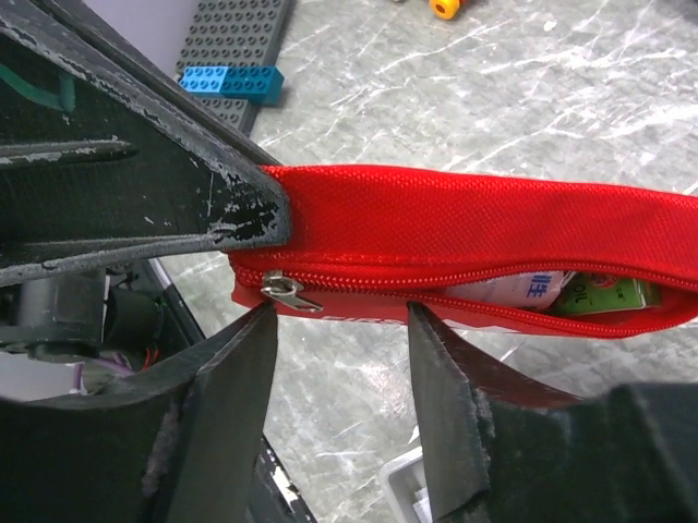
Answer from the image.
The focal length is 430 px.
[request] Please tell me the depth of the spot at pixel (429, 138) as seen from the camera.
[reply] 393 millimeters
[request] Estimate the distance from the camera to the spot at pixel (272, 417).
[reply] 380 millimeters
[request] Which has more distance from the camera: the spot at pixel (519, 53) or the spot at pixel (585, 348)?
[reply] the spot at pixel (519, 53)
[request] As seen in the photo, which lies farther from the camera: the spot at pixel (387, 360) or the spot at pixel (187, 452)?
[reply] the spot at pixel (387, 360)
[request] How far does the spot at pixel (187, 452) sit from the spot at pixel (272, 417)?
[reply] 330 millimeters
